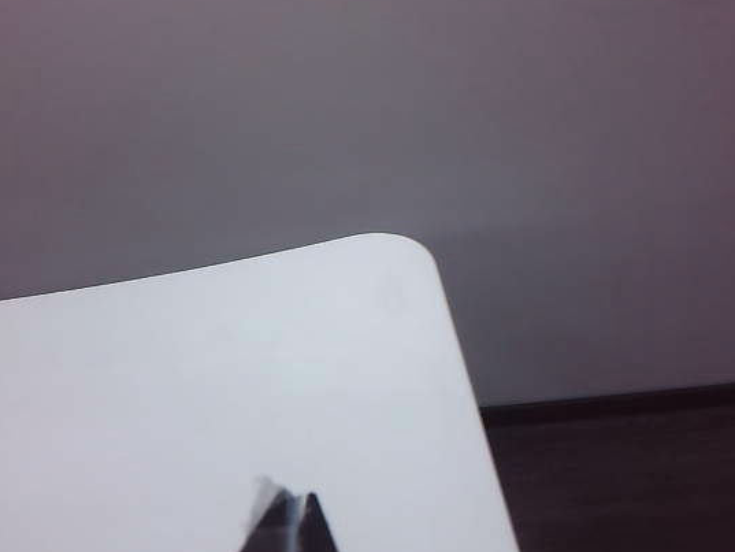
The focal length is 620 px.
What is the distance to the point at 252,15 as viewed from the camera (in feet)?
2.23

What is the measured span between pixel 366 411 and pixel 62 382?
20.1 centimetres

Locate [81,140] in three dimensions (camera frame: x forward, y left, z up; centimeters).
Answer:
(76.0, 35.2, 16.7)

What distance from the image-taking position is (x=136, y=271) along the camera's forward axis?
0.89 meters

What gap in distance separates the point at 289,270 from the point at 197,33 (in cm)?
36.7

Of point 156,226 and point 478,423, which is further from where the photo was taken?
point 156,226

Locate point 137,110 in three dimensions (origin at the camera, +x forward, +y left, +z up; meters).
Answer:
(0.740, 0.276, 0.199)

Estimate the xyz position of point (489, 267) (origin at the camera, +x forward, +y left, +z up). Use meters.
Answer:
(0.934, -0.182, 0.012)

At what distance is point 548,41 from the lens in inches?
28.40

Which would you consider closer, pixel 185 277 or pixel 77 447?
pixel 77 447

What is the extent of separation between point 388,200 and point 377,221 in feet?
0.12

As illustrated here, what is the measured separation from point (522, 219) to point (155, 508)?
67.7 cm

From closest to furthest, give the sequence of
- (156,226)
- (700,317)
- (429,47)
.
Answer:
(429,47)
(156,226)
(700,317)

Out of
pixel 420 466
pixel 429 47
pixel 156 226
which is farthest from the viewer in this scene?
pixel 156 226

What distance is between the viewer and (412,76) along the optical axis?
0.74 metres

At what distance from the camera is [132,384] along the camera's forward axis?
1.301 feet

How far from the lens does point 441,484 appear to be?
0.32 meters

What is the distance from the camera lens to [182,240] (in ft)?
2.83

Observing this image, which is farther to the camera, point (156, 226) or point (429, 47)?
point (156, 226)

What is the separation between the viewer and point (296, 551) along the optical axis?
0.09 metres

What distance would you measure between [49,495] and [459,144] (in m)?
0.62

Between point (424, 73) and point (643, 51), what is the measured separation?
25.8 cm

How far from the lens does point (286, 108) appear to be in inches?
29.61
